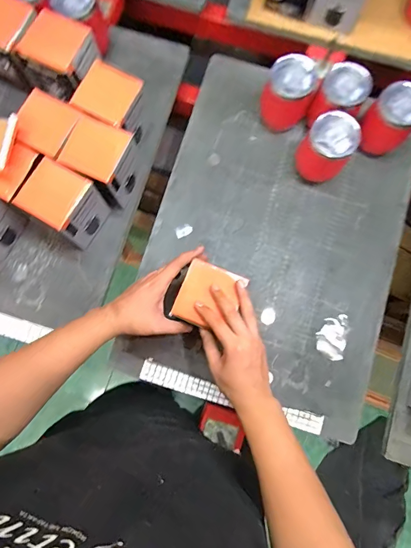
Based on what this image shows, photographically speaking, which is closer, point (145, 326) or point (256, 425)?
point (256, 425)

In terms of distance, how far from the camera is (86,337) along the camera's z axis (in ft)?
1.573

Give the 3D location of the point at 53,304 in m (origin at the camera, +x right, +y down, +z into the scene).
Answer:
(-0.271, 0.054, 0.642)

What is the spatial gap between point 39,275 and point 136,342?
215mm

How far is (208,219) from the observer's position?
2.222 feet

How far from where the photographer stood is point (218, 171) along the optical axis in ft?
2.265

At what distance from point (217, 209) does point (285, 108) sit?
8.53 inches

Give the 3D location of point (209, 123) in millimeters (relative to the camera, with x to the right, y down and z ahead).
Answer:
(8, -291, 697)

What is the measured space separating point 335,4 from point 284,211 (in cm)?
40.7

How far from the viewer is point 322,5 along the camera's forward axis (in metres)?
0.694

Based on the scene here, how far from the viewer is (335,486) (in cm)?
136.0

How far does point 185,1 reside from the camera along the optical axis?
762mm

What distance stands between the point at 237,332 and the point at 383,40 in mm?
690

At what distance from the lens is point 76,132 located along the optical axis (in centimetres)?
56.5

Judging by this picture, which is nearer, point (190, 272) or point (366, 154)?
point (190, 272)

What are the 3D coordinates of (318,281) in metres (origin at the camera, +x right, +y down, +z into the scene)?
(0.207, 0.013, 0.661)

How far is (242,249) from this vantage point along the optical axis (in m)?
0.669

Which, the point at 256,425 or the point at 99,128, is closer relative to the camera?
the point at 256,425

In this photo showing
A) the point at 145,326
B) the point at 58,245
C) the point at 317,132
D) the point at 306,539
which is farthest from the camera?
the point at 58,245

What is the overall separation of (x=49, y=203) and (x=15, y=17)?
37.1cm

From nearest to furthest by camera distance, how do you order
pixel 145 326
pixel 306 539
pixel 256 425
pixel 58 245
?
1. pixel 306 539
2. pixel 256 425
3. pixel 145 326
4. pixel 58 245

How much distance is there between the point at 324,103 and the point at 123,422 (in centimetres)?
60.8

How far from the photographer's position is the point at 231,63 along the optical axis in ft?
2.365
